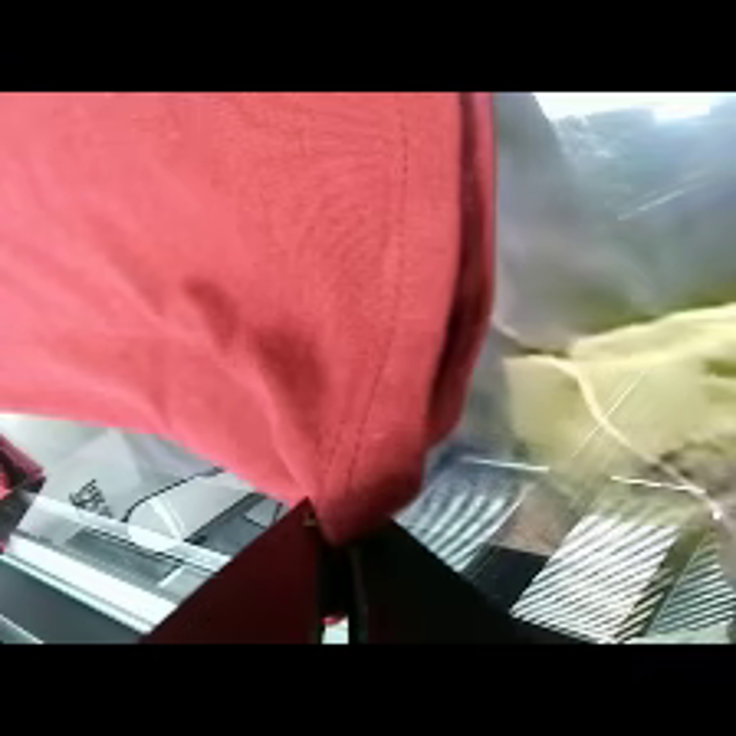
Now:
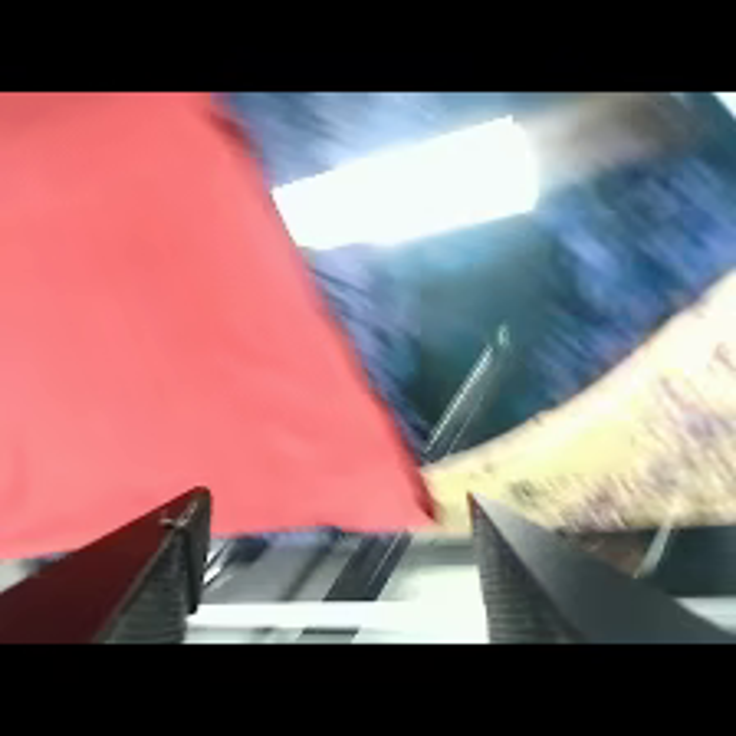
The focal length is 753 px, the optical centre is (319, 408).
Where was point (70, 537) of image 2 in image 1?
[137, 431]
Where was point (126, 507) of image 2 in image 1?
[211, 406]
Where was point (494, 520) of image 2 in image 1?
moved
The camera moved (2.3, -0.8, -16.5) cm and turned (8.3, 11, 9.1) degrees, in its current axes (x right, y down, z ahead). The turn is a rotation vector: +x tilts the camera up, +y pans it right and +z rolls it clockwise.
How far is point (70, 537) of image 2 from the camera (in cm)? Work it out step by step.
Match in image 1: (137, 431)
Lens distortion: small
With the camera's turn undone = (137, 431) rotated by (-8.3, -11, -9.1) degrees = (-15, 590)
Shift in x = -15 - 70 = -85 px
Pixels from centre = -15 - 319 = -334 px
Depth = (focal length * move right - pixels from centre * move ahead) / shift = (753 * 2.3 - (-334) * (-16.5)) / (-85) = (1731.9 - 5511) / (-85) = -3779.1 / (-85) = 44.5 cm
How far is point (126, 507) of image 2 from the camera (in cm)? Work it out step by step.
Match in image 1: (211, 406)
Lens distortion: small
With the camera's turn undone = (211, 406) rotated by (-8.3, -11, -9.1) degrees = (66, 548)
Shift in x = 66 - 126 = -60 px
Pixels from centre = 66 - 319 = -253 px
Depth = (focal length * move right - pixels from centre * move ahead) / shift = (753 * 2.3 - (-253) * (-16.5)) / (-60) = (1731.9 - 4174.5) / (-60) = -2442.6 / (-60) = 40.7 cm
